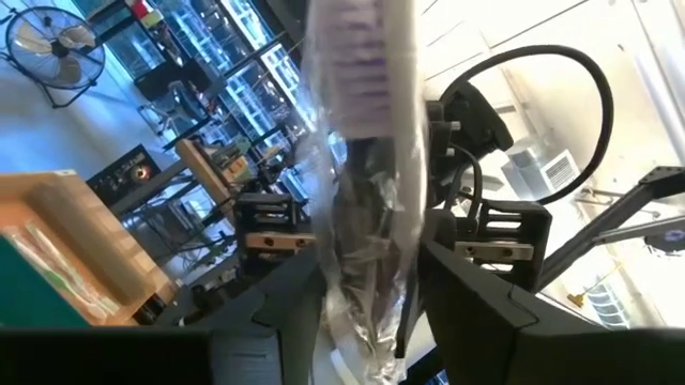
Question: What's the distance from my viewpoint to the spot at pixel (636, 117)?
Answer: 2.22 meters

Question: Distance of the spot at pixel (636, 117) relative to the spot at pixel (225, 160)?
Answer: 2.63 meters

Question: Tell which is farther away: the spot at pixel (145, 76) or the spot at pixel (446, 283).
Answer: The spot at pixel (145, 76)

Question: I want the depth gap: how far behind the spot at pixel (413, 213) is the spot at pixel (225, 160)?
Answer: 2.00 meters

